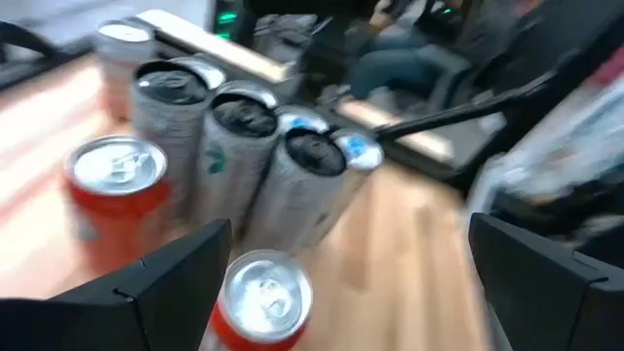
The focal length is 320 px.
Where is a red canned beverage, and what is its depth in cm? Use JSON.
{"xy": [118, 188], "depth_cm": 19.7}
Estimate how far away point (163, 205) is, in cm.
22.0
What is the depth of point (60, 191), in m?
0.354
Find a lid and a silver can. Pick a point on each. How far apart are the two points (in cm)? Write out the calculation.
Lid: at (118, 165), depth ≈ 20.9 cm
Silver can: at (302, 184), depth ≈ 22.9 cm
Offset in the image plane ≈ 12.3 cm
Depth offset = 22.9 - 20.9 = 2.0 cm
Total distance = √(offset in the image plane² + depth offset²) = √(12.3² + 2.0²) = 12.5 cm
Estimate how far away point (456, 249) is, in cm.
53.6
